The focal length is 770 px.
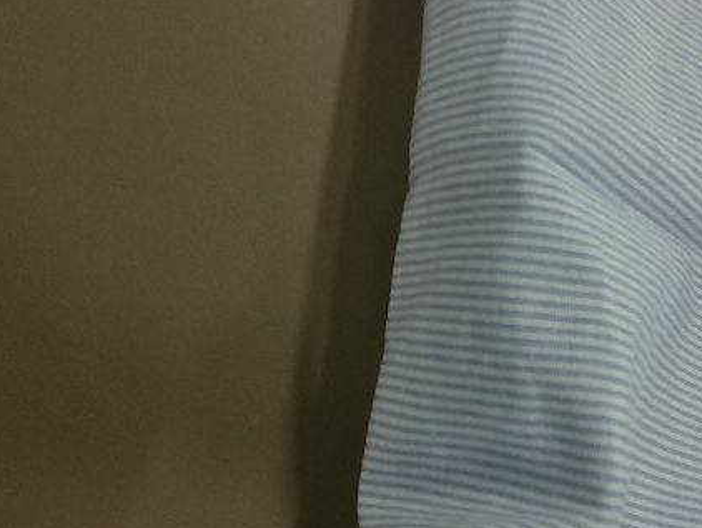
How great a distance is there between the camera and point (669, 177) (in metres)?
0.18

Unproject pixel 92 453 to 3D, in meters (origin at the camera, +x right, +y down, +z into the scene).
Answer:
(-0.053, 0.039, 0.162)

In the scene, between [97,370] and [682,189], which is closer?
[97,370]

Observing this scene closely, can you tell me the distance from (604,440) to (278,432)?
0.07m

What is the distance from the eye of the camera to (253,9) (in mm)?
180

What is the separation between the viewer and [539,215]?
156 millimetres

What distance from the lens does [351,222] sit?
0.18 metres

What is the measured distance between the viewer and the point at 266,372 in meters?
0.17

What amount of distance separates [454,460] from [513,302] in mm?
33

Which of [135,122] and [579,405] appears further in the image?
[135,122]

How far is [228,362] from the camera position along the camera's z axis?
0.17 metres

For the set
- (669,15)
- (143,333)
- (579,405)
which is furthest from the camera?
(669,15)

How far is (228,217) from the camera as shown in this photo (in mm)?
175

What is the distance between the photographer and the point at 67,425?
0.527 ft

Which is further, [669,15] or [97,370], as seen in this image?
[669,15]

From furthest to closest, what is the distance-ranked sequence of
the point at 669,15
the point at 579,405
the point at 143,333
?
the point at 669,15 > the point at 143,333 > the point at 579,405

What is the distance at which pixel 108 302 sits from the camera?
16.5 cm

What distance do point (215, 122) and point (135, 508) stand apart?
3.33 inches

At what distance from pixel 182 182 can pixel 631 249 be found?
0.10m

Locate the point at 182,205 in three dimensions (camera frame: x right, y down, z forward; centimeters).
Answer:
(-3.7, -1.3, 17.2)

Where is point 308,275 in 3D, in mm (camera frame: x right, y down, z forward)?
(-10, 3, 179)

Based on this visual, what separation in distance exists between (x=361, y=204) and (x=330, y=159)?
1.3 cm
